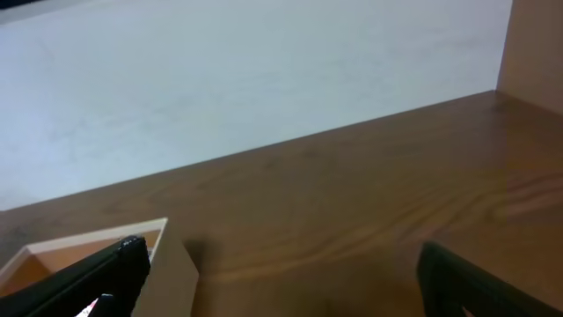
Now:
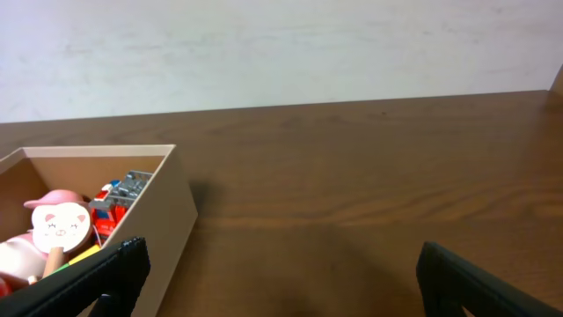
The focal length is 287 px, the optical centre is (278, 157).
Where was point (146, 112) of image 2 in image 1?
[135, 177]
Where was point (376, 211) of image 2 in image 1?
[358, 240]
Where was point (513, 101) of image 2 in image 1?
[466, 107]
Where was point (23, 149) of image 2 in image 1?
[27, 247]
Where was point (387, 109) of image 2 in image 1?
[357, 134]
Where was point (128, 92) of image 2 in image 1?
[115, 162]
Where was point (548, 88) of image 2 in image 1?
[494, 88]
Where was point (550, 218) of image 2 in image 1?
[507, 218]
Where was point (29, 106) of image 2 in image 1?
[21, 192]
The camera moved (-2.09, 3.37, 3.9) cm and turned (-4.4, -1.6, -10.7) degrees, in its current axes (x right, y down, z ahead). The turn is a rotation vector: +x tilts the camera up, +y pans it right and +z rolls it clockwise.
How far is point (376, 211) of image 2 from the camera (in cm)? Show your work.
In image 1: (358, 240)
Lens distortion: small
Without the rotation = (358, 240) rotated by (4.4, 1.6, 10.7) degrees = (350, 231)
Shift in x = 350 - 376 = -26 px
Pixels from centre = 350 - 278 = 72 px
Depth = (focal length * move right - pixels from centre * move ahead) / shift = (287 * (-2.09) - 72 * 3.9) / (-26) = (-599.83 - 280.8) / (-26) = -880.63 / (-26) = 33.9 cm
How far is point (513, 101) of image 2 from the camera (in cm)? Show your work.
In image 1: (466, 107)
Lens distortion: small
Without the rotation = (466, 107) rotated by (4.4, 1.6, 10.7) degrees = (488, 121)
Shift in x = 488 - 513 = -25 px
Pixels from centre = 488 - 278 = 210 px
Depth = (focal length * move right - pixels from centre * move ahead) / shift = (287 * (-2.09) - 210 * 3.9) / (-25) = (-599.83 - 819) / (-25) = -1418.83 / (-25) = 56.8 cm
